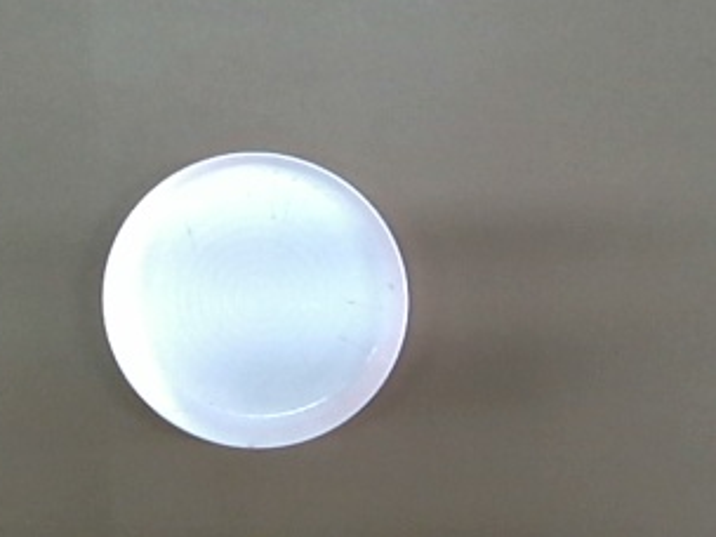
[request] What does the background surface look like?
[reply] Plain, grey-brown
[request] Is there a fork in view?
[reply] No, there's no fork
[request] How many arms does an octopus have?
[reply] Eight
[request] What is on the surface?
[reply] A round white dish
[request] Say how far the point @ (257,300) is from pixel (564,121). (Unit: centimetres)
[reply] 21.8 cm
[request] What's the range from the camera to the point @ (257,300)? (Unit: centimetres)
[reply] 56.9 cm
